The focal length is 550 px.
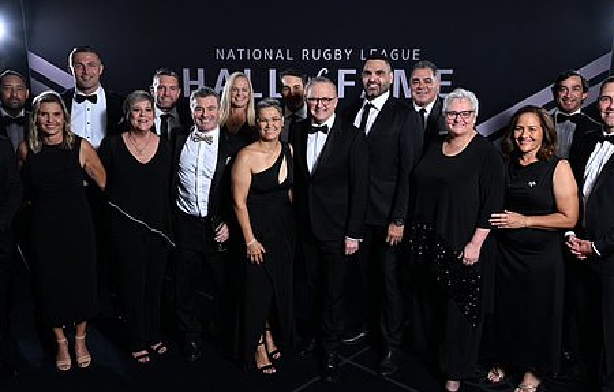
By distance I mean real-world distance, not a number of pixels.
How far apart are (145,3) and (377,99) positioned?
2.47m

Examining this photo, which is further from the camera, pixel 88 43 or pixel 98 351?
pixel 88 43

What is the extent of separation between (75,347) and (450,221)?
237 centimetres

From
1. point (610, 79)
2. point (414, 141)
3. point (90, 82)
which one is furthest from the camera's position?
point (90, 82)

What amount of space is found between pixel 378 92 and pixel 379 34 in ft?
4.85

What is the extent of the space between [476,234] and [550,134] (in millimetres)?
584

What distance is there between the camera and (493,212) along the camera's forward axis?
2.66 m

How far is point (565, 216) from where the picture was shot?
2.61 meters

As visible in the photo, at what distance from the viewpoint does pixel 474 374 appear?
3.19 m

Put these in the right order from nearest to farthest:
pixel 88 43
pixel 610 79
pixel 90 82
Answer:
pixel 610 79, pixel 90 82, pixel 88 43

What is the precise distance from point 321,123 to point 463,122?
747mm

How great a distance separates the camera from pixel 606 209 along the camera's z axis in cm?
256

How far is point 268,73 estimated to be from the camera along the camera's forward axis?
4.69 m

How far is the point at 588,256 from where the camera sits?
2.63 metres

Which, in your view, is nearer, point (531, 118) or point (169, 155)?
point (531, 118)

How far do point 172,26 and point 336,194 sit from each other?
8.25ft

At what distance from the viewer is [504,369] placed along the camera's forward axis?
316 cm

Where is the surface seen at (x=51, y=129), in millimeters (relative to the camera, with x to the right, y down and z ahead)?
(-1343, -350, 2965)

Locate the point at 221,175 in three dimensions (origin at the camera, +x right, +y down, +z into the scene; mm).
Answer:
(-482, -115, 3157)

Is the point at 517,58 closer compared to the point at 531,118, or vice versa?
the point at 531,118

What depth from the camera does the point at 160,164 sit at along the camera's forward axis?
10.4ft

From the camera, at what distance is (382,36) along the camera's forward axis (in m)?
4.54

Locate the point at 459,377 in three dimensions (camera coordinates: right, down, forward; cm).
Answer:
(82, 98, 293)
